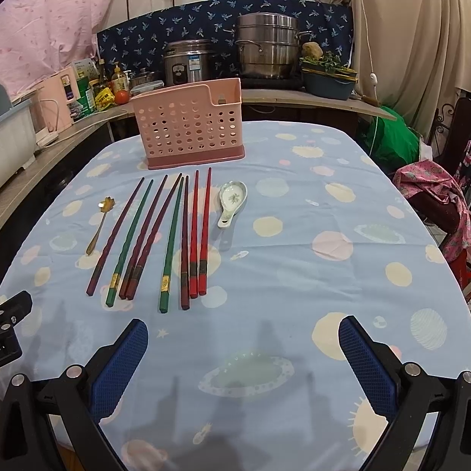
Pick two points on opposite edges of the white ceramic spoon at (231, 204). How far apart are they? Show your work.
Physical size ≈ 3.0 cm
Edges: (219, 204), (242, 205)
Apparent size = √((242 - 219)² + (205 - 204)²) = 23 px
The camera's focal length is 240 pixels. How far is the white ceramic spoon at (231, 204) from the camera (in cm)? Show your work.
Depth = focal length · physical size / apparent size = 240 · 3.0 / 23 = 31.3 cm
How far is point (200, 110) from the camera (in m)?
0.324
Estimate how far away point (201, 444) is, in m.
0.131
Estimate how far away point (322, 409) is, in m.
0.146
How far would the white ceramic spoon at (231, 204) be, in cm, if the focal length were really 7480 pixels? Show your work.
Depth = focal length · physical size / apparent size = 7480 · 3.0 / 23 = 975.7 cm
